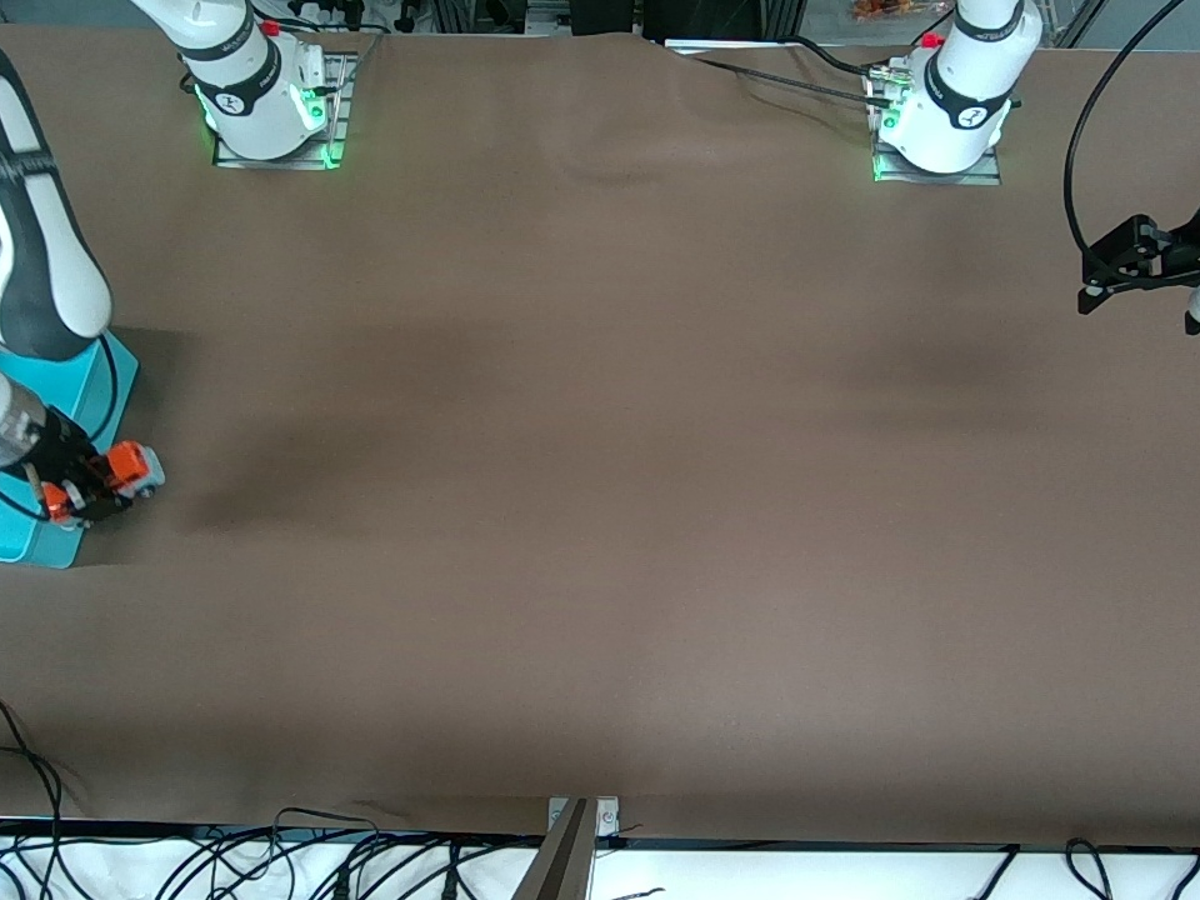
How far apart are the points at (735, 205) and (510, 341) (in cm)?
40.2
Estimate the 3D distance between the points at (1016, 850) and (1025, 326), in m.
0.689
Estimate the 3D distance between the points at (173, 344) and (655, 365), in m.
0.688
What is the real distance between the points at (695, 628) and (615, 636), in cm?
10.2
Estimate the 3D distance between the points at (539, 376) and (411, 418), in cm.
18.5
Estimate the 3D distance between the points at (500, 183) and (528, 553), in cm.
57.2
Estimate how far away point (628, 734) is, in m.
0.992
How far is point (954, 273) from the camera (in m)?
1.191
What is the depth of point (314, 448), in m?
1.105
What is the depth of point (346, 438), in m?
1.109
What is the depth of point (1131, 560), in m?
1.062
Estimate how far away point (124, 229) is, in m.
1.216
